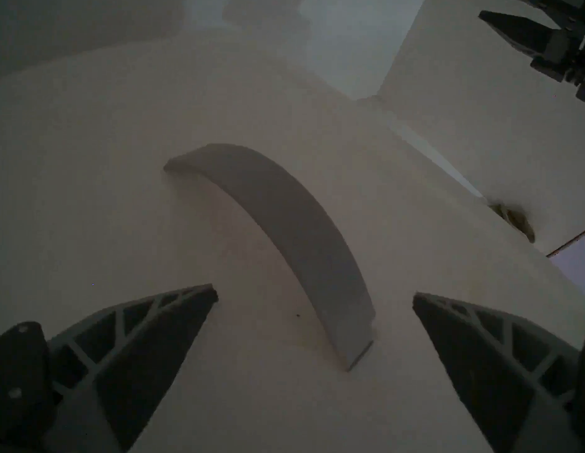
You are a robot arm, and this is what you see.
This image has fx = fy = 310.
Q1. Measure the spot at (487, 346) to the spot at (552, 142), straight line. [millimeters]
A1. 578

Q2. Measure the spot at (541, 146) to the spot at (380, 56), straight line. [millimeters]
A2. 364

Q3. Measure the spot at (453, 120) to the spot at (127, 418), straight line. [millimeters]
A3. 691

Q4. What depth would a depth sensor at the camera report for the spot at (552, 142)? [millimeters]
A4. 447

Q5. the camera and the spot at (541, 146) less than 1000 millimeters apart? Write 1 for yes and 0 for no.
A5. 1

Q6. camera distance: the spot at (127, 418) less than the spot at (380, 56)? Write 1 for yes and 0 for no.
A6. 1

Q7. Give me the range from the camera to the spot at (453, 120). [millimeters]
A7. 584

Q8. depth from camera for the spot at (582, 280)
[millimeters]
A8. 481

